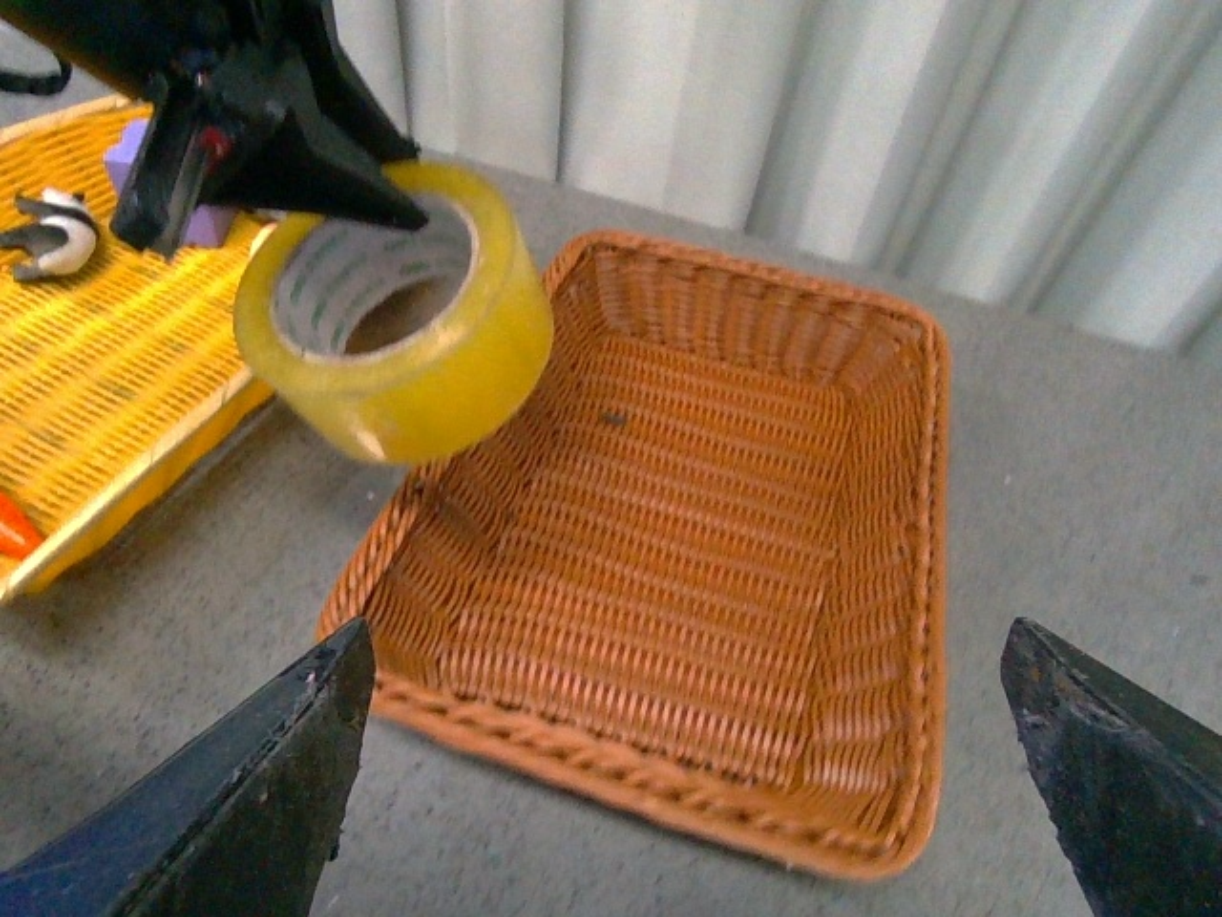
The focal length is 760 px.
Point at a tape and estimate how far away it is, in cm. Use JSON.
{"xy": [430, 383], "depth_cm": 25.9}
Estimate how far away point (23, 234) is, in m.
0.480
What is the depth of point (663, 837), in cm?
31.3
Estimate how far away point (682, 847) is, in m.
0.311
